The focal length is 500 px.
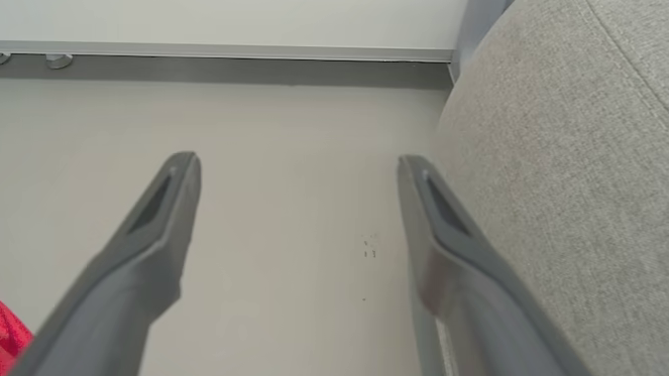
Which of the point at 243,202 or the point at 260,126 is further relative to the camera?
the point at 260,126

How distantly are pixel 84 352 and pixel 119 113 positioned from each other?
622mm

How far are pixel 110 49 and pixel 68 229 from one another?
9.36 inches

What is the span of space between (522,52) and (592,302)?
0.450ft

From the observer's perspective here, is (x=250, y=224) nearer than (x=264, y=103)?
Yes

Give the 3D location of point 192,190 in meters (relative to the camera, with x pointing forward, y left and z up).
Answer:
(0.101, 0.030, -0.001)

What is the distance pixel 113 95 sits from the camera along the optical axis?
2.114 feet

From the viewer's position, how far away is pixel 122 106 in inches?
24.81

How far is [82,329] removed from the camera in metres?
0.07

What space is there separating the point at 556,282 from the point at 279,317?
1.005 feet

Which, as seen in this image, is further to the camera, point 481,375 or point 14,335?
point 14,335

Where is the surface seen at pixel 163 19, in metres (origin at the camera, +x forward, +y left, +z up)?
(0.567, 0.207, 0.204)

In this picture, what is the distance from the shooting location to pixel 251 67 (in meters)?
0.70

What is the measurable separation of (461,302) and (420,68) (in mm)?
670

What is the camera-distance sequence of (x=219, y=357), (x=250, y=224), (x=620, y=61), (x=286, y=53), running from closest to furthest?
(x=620, y=61)
(x=219, y=357)
(x=250, y=224)
(x=286, y=53)

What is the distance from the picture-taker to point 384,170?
595mm

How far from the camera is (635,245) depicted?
190 millimetres

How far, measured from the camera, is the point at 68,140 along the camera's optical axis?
58.8 cm

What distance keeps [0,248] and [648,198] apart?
554mm

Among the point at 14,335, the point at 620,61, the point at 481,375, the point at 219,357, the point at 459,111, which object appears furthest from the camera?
the point at 219,357

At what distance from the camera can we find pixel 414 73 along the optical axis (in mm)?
708

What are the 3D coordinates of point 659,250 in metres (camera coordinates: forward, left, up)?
(0.183, -0.110, -0.021)

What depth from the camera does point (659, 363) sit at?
173mm
